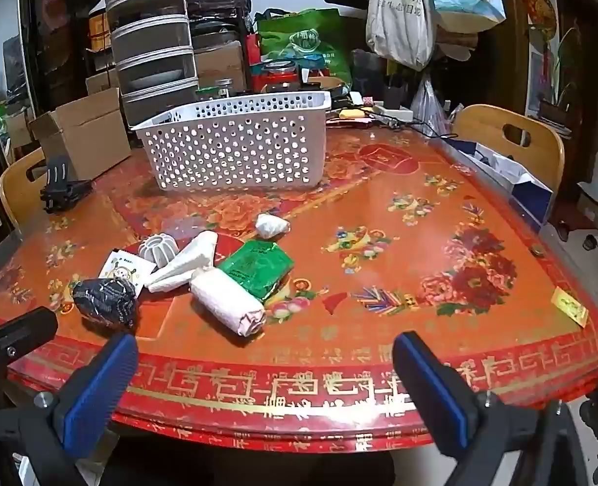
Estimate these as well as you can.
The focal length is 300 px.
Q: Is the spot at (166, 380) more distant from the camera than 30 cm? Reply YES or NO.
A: NO
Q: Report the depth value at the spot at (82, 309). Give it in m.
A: 0.217 m
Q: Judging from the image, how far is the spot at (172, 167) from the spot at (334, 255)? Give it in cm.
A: 28.8 cm
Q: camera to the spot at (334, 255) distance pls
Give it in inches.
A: 12.4 in
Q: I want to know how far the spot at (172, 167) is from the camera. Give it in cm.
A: 42.7 cm
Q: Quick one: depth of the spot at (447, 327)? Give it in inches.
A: 8.9 in
